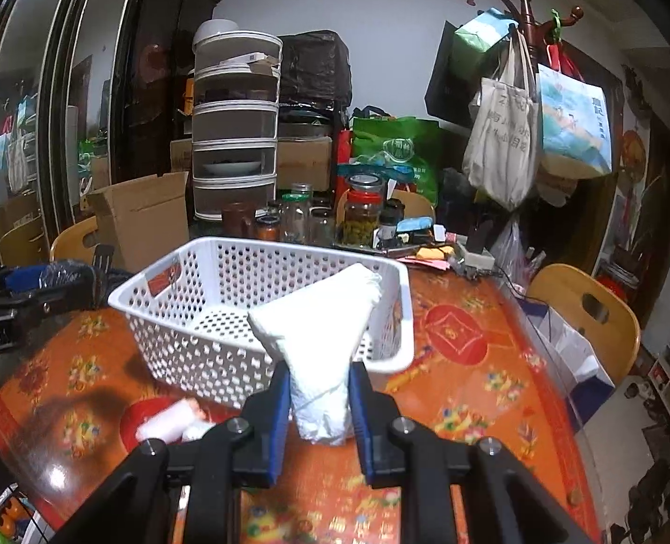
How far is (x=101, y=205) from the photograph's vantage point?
0.480 meters

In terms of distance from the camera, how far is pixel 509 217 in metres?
0.861

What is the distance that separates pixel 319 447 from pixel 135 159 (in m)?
1.541

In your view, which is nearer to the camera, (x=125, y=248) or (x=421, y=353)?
(x=421, y=353)

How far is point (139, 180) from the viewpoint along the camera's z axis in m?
0.526

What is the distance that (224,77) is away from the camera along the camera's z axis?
59.1 centimetres

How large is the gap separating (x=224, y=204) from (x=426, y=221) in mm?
545

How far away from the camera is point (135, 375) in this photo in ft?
0.987

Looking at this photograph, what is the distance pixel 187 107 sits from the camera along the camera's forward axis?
1121 millimetres

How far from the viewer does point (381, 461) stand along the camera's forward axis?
63 millimetres

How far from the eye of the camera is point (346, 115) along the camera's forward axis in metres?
1.218

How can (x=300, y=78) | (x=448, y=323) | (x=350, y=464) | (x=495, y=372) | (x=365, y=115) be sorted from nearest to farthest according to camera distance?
(x=350, y=464) < (x=495, y=372) < (x=448, y=323) < (x=300, y=78) < (x=365, y=115)

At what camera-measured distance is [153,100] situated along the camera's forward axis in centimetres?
105.2

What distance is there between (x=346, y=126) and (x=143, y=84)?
42.29 inches

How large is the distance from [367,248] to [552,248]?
700 mm

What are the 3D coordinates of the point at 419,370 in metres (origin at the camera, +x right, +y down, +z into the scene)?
(0.120, 0.136, 0.375)

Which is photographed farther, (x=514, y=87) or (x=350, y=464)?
(x=514, y=87)

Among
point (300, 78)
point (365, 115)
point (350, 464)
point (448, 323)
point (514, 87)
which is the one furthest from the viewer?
point (365, 115)

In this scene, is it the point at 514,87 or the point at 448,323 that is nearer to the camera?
the point at 448,323

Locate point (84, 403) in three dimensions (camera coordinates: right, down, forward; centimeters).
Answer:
(-32.2, 16.3, 23.7)

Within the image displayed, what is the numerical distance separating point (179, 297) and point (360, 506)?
35.8 centimetres

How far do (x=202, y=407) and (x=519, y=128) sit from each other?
100.3 cm

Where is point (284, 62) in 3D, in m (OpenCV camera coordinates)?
(-0.197, -0.889, 0.971)
